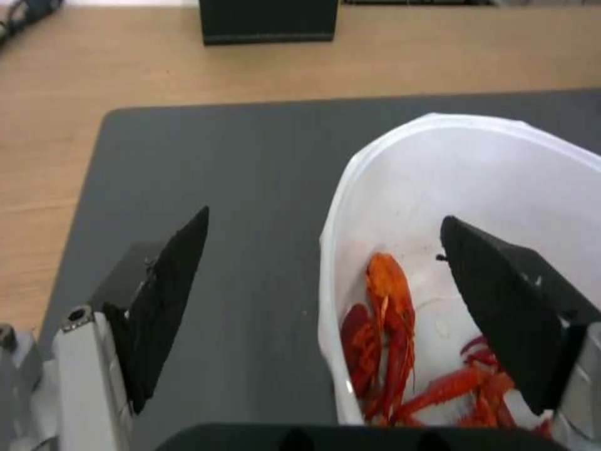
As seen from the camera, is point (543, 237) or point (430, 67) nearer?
point (543, 237)

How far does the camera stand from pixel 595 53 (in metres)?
0.607

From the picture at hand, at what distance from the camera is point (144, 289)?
0.279 ft

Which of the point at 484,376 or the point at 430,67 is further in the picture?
the point at 430,67

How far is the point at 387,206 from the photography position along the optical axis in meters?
0.221

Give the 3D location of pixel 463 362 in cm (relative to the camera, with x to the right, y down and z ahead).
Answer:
(11.8, 7.4, 21.7)

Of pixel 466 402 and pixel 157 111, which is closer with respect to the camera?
pixel 466 402

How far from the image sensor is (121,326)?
78 mm

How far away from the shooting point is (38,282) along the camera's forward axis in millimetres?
240

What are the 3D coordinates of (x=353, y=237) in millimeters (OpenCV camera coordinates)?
(36, 6, 203)

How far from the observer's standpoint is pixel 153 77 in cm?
42.0

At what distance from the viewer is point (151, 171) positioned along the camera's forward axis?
31.6 centimetres

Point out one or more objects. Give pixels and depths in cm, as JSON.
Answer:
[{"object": "bowl", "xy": [476, 176], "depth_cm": 22.4}]

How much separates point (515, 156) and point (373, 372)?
0.154 metres

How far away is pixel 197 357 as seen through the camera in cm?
21.8

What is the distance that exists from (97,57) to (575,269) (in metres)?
0.578

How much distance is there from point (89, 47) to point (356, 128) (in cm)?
40.8

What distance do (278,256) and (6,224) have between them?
0.795 ft
